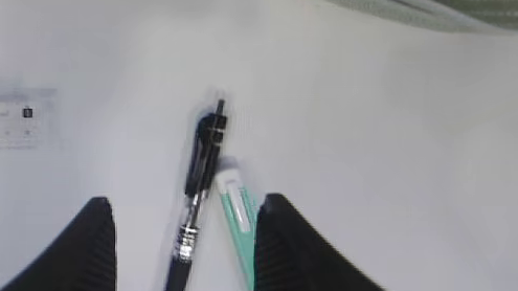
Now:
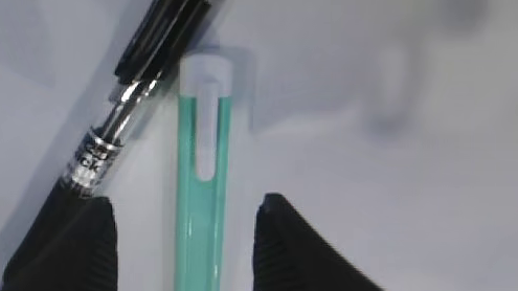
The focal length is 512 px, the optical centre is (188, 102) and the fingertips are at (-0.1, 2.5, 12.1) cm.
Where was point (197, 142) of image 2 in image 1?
[236, 214]
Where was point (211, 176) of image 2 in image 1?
[249, 230]
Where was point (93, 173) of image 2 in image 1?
[189, 247]
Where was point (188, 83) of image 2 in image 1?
[222, 186]
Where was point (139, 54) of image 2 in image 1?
[194, 180]
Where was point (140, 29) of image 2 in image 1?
[190, 168]
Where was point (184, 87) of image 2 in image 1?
[221, 188]
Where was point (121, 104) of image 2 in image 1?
[193, 206]
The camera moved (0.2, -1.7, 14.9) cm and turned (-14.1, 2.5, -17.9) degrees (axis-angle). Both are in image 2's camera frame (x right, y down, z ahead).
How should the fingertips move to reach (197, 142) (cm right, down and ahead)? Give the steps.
In image 1: (236, 214)
Lens distortion: small
With the camera's turn undone = (236, 214) rotated by (14.1, -2.5, 17.9) degrees = (196, 94)
Parallax in y = 94 - 142 = -48 px
Pixels from centre = 94 - 102 = -8 px
Depth = (focal length · move down - pixels from centre · move ahead) / parallax = (512 · (-1.7) - (-8) · 14.9) / (-48) = (-870.4 - (-119.2)) / (-48) = -751.2 / (-48) = 15.7 cm
Right of the camera = (x - centre x) · depth / focal length = (197 - 188) · 15.7 / 512 = 0.3 cm
Down from the camera = (y - centre y) · depth / focal length = (142 - 102) · 15.7 / 512 = 1.2 cm
From the fingertips = (right, down, depth) - fingertips = (0.3, 1.2, 15.7) - (-0.1, 2.5, 12.1) = (0.4, -1.3, 3.6) cm
Is that point where the fingertips would close? no
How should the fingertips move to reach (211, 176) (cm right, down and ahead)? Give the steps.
In image 1: (249, 230)
Lens distortion: small
With the camera's turn undone = (249, 230) rotated by (14.1, -2.5, 17.9) degrees = (203, 112)
Parallax in y = 112 - 176 = -64 px
Pixels from centre = 112 - 102 = 10 px
Depth = (focal length · move down - pixels from centre · move ahead) / parallax = (512 · (-1.7) - 10 · 14.9) / (-64) = (-870.4 - 149) / (-64) = -1019.4 / (-64) = 15.9 cm
Right of the camera = (x - centre x) · depth / focal length = (211 - 188) · 15.9 / 512 = 0.7 cm
Down from the camera = (y - centre y) · depth / focal length = (176 - 102) · 15.9 / 512 = 2.3 cm
From the fingertips = (right, down, depth) - fingertips = (0.7, 2.3, 15.9) - (-0.1, 2.5, 12.1) = (0.8, -0.2, 3.8) cm
Is that point where the fingertips would close? no
